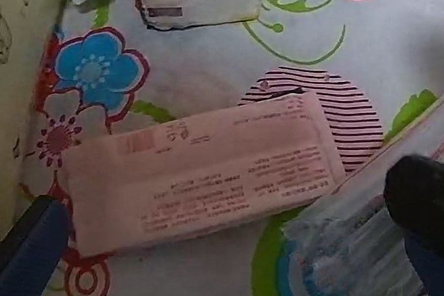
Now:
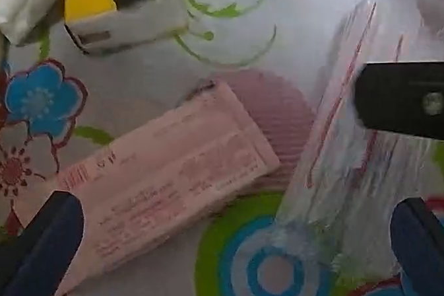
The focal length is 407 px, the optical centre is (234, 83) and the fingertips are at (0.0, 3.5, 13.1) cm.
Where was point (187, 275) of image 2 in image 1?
[243, 268]
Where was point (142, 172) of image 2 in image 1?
[211, 158]
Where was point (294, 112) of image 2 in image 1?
[363, 121]
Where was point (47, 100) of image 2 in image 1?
[103, 69]
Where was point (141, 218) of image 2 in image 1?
[199, 203]
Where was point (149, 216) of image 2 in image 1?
[208, 203]
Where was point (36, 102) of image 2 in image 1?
[91, 70]
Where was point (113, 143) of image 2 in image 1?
[177, 121]
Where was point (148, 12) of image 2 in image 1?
out of view
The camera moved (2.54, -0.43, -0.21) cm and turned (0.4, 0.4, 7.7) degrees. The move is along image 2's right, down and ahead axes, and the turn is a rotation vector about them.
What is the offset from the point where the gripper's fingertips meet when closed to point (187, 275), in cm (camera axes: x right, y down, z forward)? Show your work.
In image 1: (243, 268)
Lens distortion: too large to triangulate
Estimated depth ~ 12.1 cm
Right of the camera ~ -1.5 cm
Down from the camera ~ 6.2 cm
From the fingertips = (right, down, depth) - fingertips = (-1.5, 6.2, 12.1) - (0.0, 3.5, 13.1) = (-1.5, 2.7, -1.0) cm
Between the fingers? no
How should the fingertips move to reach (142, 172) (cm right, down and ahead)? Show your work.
In image 1: (211, 158)
Lens distortion: small
Corrected for the turn = (211, 158) rotated by (-0.4, -0.4, -7.7) degrees = (219, 164)
Parallax in x = 219 - 142 = 77 px
Pixels from centre = 219 - 234 = -15 px
Depth = (focal length * move right - pixels from centre * move ahead) / parallax = (407 * 2.54 - (-15) * (-0.21)) / 77 = (1033.78 - 3.15) / 77 = 1030.63 / 77 = 13.4 cm
Right of the camera = (x - centre x) * depth / focal length = (142 - 234) * 13.4 / 407 = -3.0 cm
Down from the camera = (y - centre y) * depth / focal length = (172 - 83) * 13.4 / 407 = 2.9 cm
From the fingertips = (right, down, depth) - fingertips = (-3.0, 2.9, 13.4) - (0.0, 3.5, 13.1) = (-3.0, -0.6, 0.3) cm
Between the fingers? maybe
